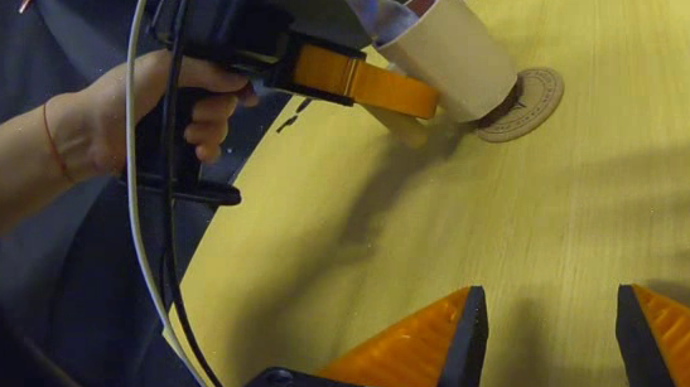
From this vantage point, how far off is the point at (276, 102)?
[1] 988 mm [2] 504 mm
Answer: [1] 988 mm
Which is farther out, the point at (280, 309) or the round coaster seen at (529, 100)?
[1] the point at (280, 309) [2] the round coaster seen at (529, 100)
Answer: [1] the point at (280, 309)
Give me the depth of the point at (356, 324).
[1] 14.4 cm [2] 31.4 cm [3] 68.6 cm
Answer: [2] 31.4 cm
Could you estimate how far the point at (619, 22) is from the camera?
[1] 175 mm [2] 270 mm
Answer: [2] 270 mm
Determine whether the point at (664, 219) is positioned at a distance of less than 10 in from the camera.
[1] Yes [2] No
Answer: [1] Yes
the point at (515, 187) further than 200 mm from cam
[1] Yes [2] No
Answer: [1] Yes
